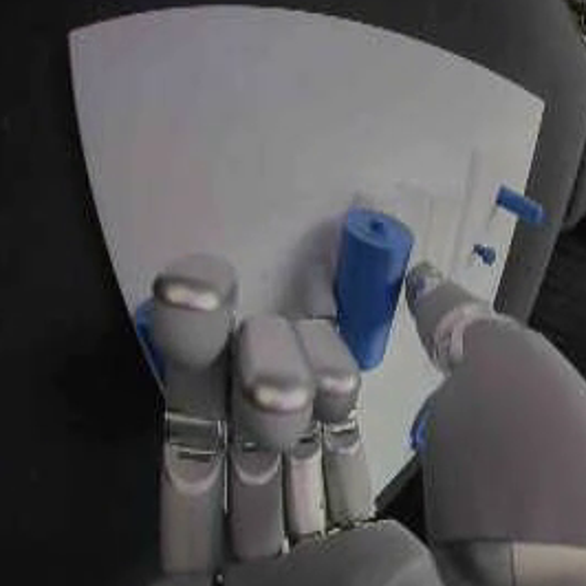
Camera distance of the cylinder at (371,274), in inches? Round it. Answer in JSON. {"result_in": 5}
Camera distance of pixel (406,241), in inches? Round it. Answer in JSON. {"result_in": 5}
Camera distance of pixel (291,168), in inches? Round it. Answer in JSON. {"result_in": 5}
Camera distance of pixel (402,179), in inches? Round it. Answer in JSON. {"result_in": 6}
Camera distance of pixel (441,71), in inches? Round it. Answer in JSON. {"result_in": 6}
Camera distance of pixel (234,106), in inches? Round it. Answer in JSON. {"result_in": 4}
